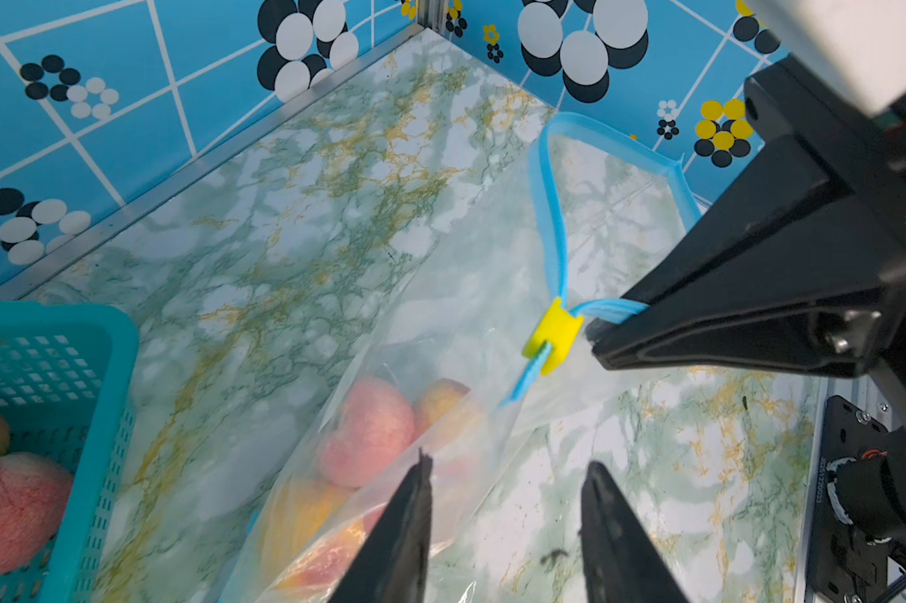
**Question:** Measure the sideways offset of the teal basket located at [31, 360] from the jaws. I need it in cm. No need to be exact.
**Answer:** My estimate is 33 cm to the left.

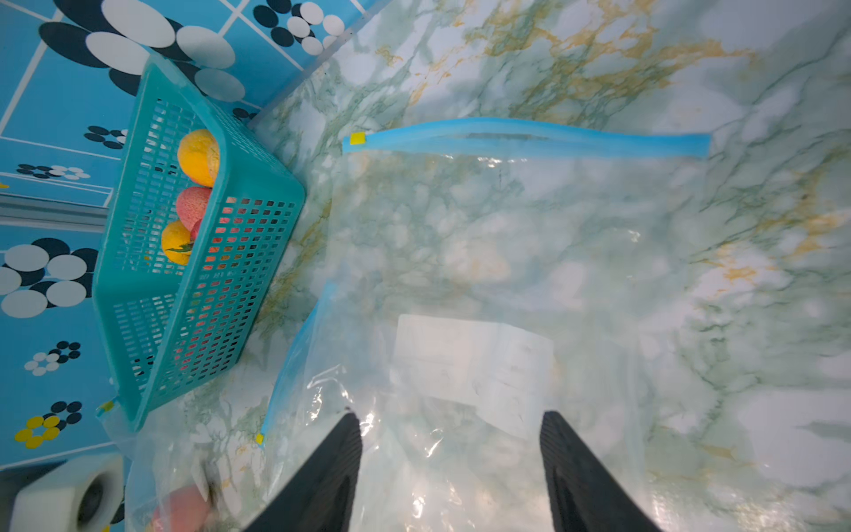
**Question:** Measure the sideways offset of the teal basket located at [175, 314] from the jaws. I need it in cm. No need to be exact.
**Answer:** My estimate is 27 cm to the left.

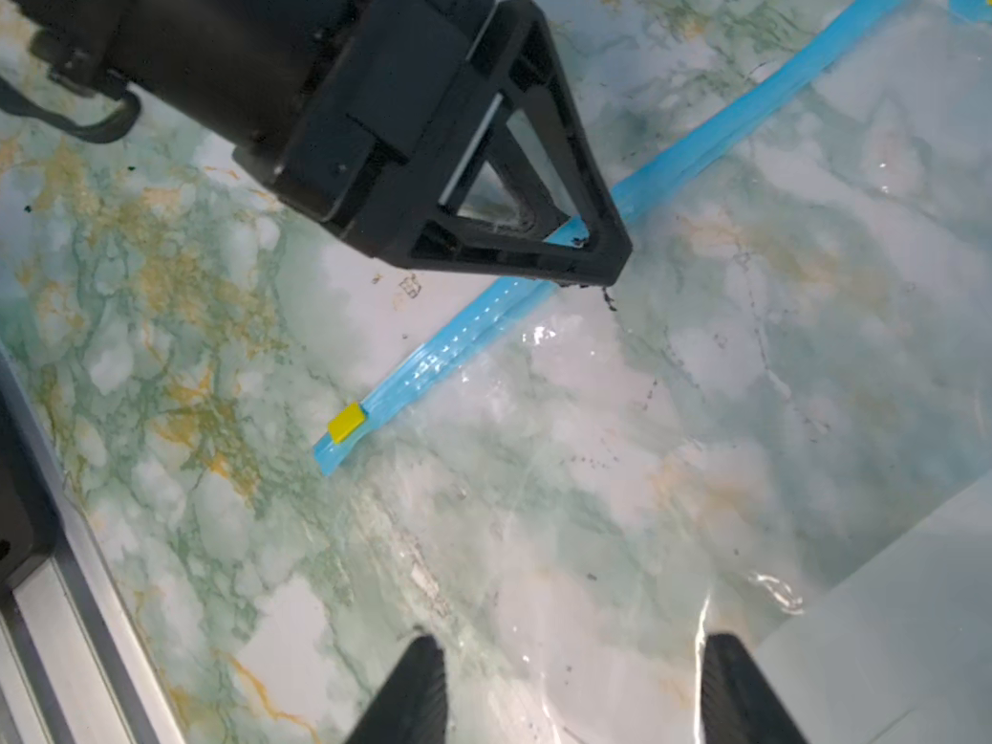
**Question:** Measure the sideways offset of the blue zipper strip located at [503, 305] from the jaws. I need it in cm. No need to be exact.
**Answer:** My estimate is 2 cm to the left.

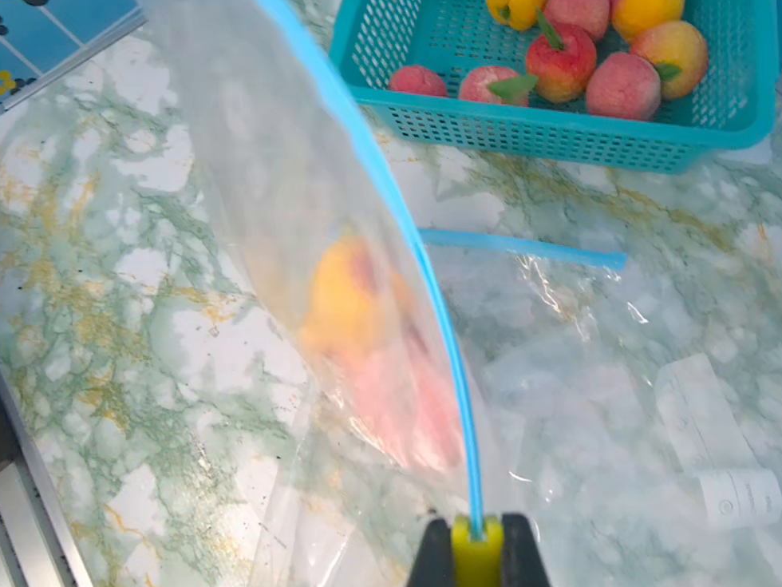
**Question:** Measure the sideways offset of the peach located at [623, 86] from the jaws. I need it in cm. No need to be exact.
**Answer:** My estimate is 14 cm to the right.

